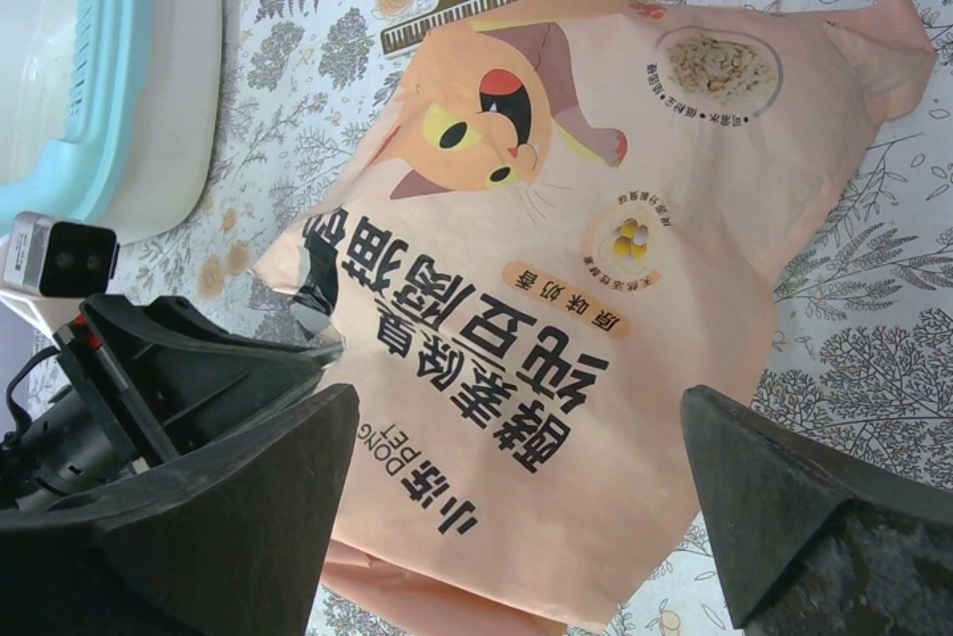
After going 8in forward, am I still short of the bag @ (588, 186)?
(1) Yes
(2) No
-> (2) No
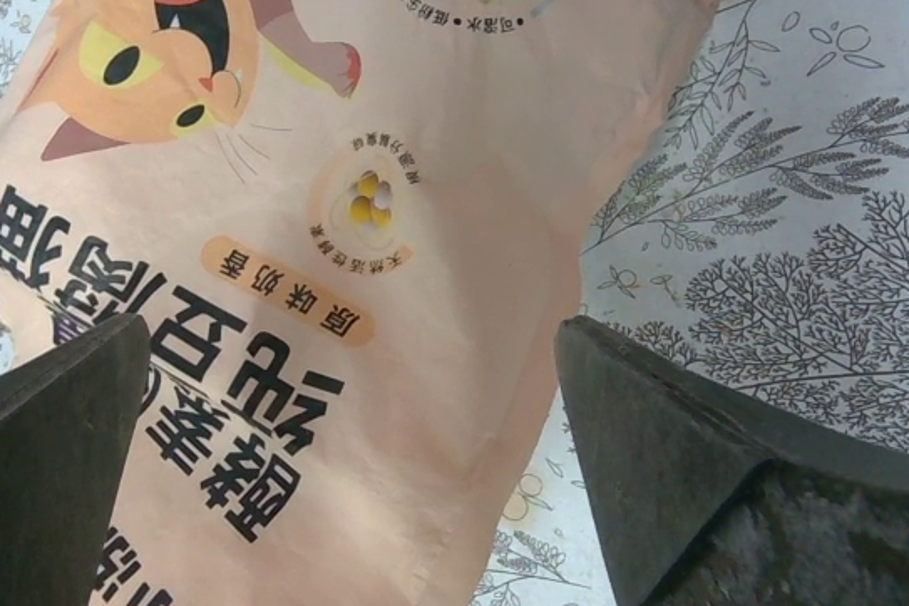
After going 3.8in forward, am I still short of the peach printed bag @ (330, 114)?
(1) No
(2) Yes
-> (1) No
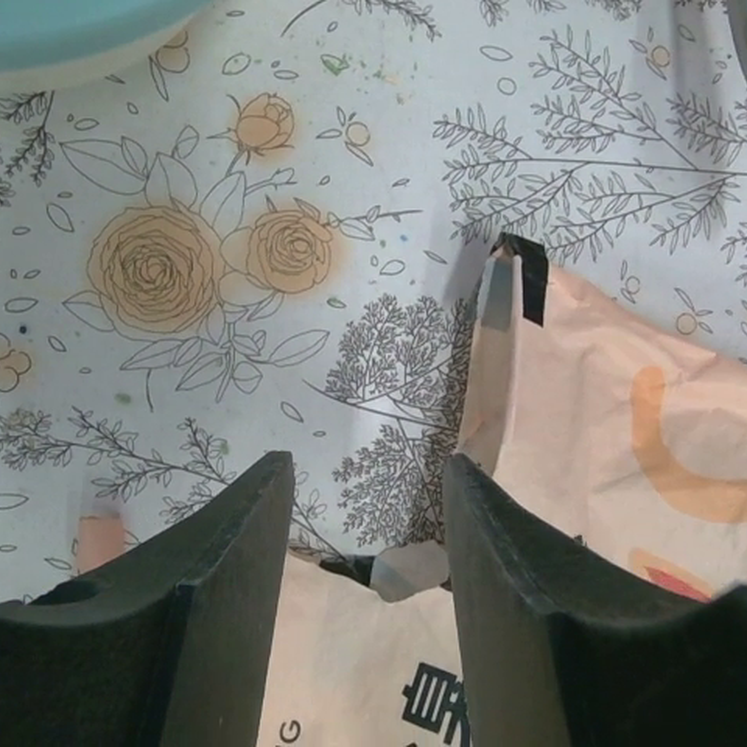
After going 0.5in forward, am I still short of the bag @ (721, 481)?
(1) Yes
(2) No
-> (1) Yes
